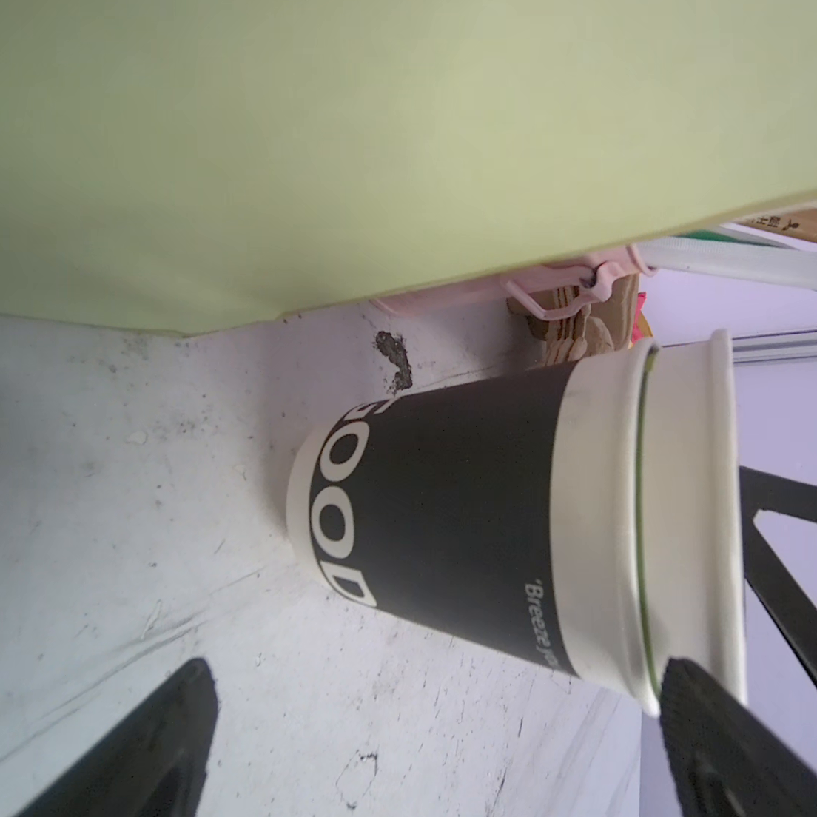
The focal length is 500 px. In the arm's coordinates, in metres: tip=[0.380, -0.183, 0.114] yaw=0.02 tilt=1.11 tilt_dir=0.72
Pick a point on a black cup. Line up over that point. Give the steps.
Black cup: pixel (441, 507)
Going straight down, the gripper lands at: (161, 622)
Offset right in the image ≈ 0.022 m
Offset up in the image ≈ 0.032 m
Image right, in the arm's axes = (cos(yaw), sin(yaw)) = (cos(0.02), sin(0.02)) = (1.000, 0.020)
Image up, in the arm's axes = (-sin(yaw), cos(yaw)) = (-0.020, 1.000)
Move = offset right × image right + offset up × image up = 0.022 × (1.000, 0.020) + 0.032 × (-0.020, 1.000) = (0.021, 0.032) m
New position = tip + move = (0.380, -0.183) + (0.021, 0.032) = (0.401, -0.151) m
Length of the move = √(0.021² + 0.032²) = 0.038 m
Lined up before the move (within 0.02 m)? 0.038 ≥ 0.02, so no
